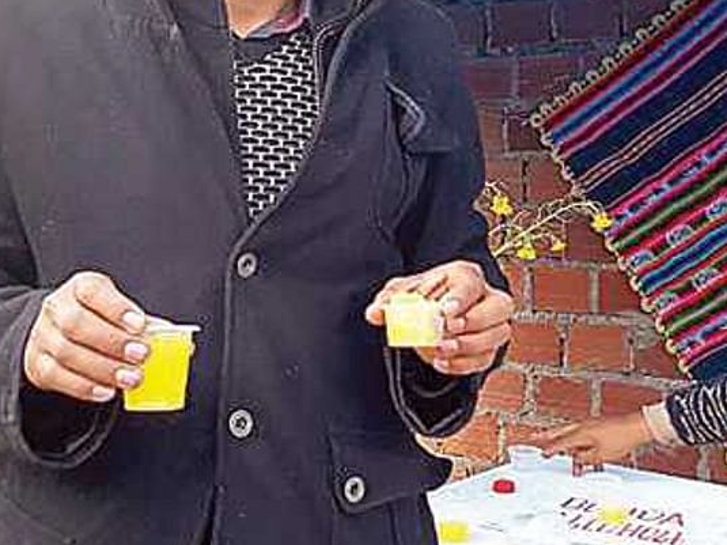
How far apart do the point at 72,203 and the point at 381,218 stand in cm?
30

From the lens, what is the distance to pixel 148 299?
128cm

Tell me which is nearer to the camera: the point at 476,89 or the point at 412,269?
the point at 412,269

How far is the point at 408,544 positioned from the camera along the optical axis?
138cm

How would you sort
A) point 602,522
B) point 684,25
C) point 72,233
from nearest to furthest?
point 72,233 → point 602,522 → point 684,25

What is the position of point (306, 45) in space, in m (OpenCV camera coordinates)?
(-0.06, -0.23, 1.39)

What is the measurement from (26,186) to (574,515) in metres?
1.62

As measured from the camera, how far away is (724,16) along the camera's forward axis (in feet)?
11.2

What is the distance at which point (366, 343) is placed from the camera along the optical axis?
4.42 ft

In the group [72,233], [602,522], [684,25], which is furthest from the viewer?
[684,25]

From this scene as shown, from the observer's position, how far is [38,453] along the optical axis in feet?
3.99

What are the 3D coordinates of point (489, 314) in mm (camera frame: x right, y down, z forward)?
(124, 41, 1342)

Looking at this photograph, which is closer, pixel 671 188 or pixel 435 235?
pixel 435 235

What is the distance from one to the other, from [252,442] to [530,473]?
1753 mm

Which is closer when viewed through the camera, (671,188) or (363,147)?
(363,147)

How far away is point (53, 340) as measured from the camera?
1.14 m

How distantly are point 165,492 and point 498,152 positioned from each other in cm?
289

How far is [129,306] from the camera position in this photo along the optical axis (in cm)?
113

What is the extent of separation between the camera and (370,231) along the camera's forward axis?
1.35m

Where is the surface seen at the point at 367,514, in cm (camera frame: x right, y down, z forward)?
(0, 24, 134)

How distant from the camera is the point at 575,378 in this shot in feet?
13.1

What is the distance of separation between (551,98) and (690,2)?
1.74 feet

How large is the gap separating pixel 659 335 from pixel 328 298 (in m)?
2.58
